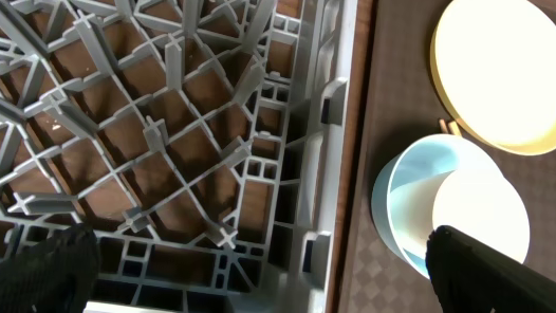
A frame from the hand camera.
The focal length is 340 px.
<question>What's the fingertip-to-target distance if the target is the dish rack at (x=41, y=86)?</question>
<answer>~251 millimeters</answer>
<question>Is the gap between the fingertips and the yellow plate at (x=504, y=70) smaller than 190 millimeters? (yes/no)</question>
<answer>no</answer>
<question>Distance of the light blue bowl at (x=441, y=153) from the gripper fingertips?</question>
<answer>~263 millimeters</answer>
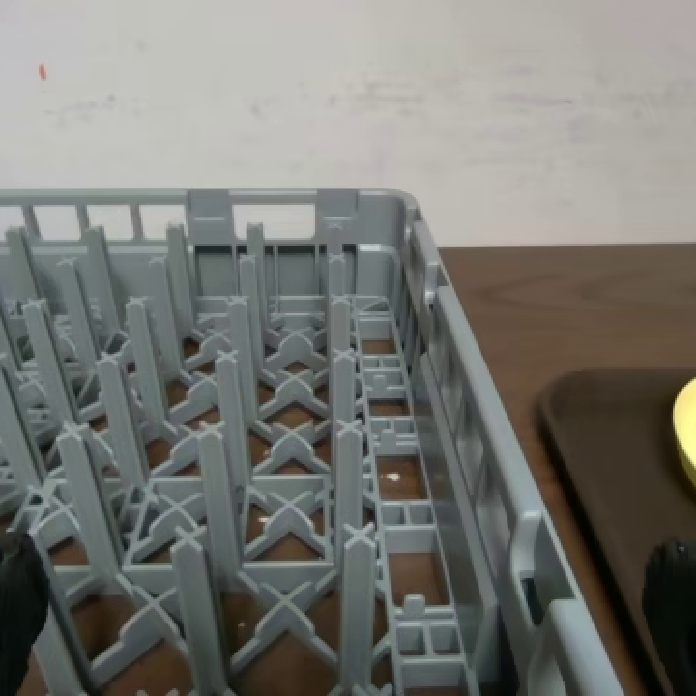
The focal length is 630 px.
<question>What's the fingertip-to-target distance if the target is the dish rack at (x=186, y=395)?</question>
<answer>~327 millimeters</answer>
